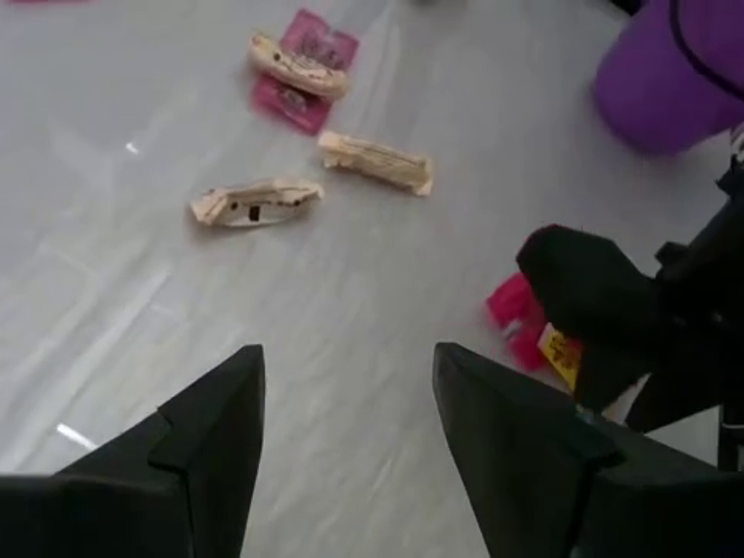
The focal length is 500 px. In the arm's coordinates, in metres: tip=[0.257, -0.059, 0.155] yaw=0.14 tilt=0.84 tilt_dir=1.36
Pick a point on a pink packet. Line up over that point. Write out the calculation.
Pink packet: pixel (312, 39)
Going straight down, the gripper lands at: (204, 451)
Error right in the image ≈ 0.057 m
Error up in the image ≈ 0.297 m
Image right, in the arm's axes = (cos(yaw), sin(yaw)) = (cos(0.14), sin(0.14)) = (0.990, 0.140)
Image up, in the arm's axes = (-sin(yaw), cos(yaw)) = (-0.140, 0.990)
Move = error right * image right + error up * image up = 0.057 * (0.990, 0.140) + 0.297 * (-0.140, 0.990) = (0.015, 0.302) m
Goal = tip + move = (0.257, -0.059) + (0.015, 0.302) = (0.272, 0.243) m
Length of the move = sqrt(0.015^2 + 0.302^2) = 0.302 m
Lined up before moving (within 0.02 m)? 0.302 >= 0.02, so no
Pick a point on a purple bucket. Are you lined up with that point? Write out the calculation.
Purple bucket: pixel (665, 109)
Going straight down, the gripper lands at: (204, 451)
Error right in the image ≈ 0.343 m
Error up in the image ≈ 0.270 m
Image right, in the arm's axes = (cos(yaw), sin(yaw)) = (cos(0.14), sin(0.14)) = (0.990, 0.140)
Image up, in the arm's axes = (-sin(yaw), cos(yaw)) = (-0.140, 0.990)
Move = error right * image right + error up * image up = 0.343 * (0.990, 0.140) + 0.270 * (-0.140, 0.990) = (0.302, 0.315) m
Goal = tip + move = (0.257, -0.059) + (0.302, 0.315) = (0.559, 0.256) m
Length of the move = sqrt(0.302^2 + 0.315^2) = 0.436 m
Lined up (within 0.02 m)? 0.436 >= 0.02, so no
